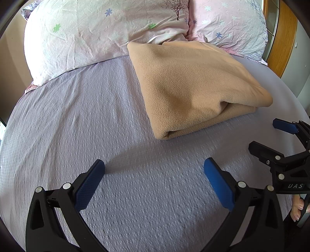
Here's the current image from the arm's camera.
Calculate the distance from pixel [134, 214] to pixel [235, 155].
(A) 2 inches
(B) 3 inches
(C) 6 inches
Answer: C
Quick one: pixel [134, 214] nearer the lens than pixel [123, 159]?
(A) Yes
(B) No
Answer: A
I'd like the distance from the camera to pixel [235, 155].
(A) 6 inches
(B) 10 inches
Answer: A
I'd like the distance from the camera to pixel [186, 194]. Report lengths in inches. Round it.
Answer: 5 inches
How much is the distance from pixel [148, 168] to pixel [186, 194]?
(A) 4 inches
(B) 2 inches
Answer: B
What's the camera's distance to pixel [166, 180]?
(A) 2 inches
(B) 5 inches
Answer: B
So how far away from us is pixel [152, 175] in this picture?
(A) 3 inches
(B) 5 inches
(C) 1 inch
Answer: B
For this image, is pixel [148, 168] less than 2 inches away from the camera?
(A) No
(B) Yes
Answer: A
